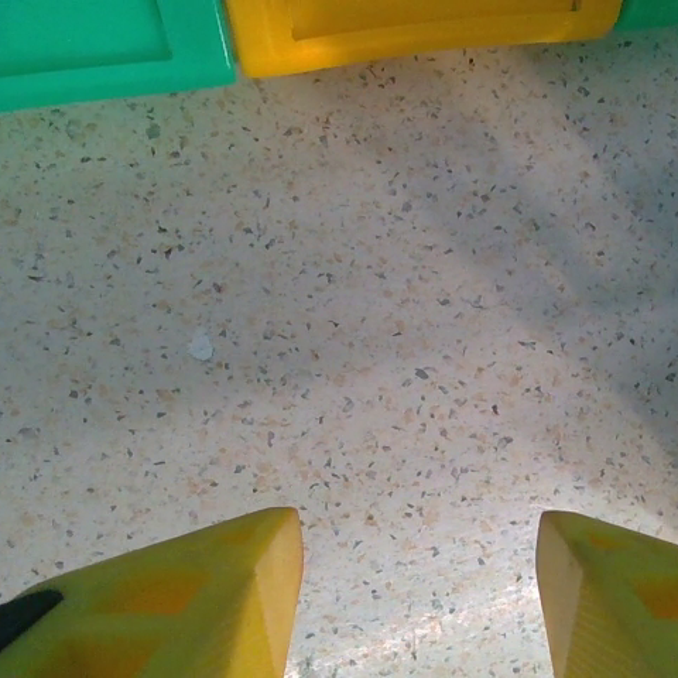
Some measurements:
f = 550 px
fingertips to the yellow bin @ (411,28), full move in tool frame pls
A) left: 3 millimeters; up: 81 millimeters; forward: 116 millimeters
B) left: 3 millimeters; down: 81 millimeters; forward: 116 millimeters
A
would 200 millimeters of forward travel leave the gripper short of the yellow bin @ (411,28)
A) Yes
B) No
B
